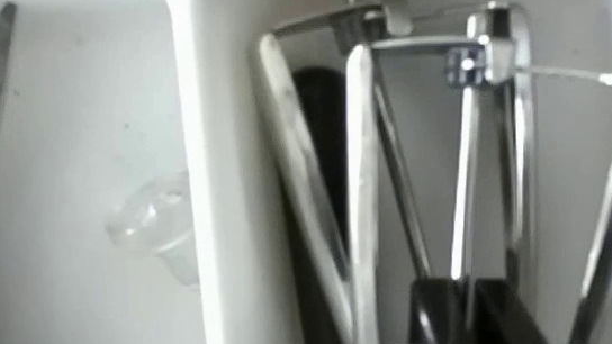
Prompt: Does the spot at 216,139 lie beyond 10 cm of the camera? True or false?
Response: True

Prompt: Camera-to-spot at 315,258 range?
Response: Roughly 18.0 cm from the viewpoint.

Prompt: Tell me the distance from the camera to the spot at 110,284.
Response: Depth: 22.1 cm.

